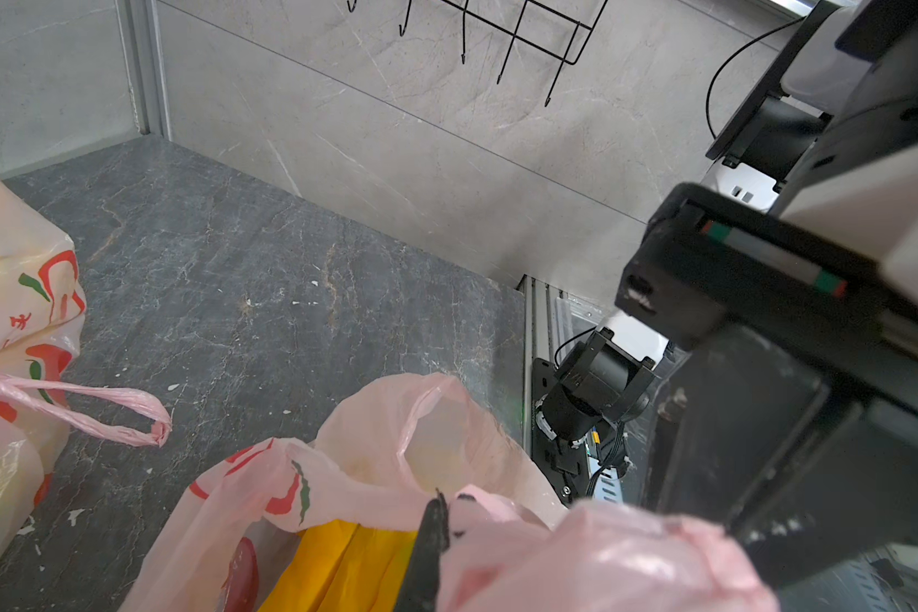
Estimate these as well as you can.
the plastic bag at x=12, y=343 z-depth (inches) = 9.3
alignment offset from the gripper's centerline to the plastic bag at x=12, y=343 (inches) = left 11.1, down 1.4
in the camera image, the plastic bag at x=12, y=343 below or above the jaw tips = above
